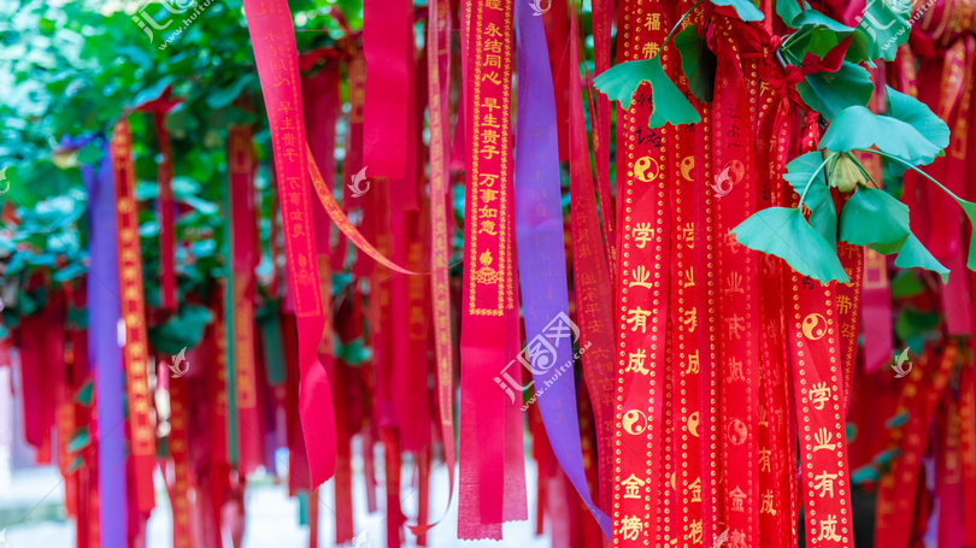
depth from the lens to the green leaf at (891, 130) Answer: 54.7 centimeters
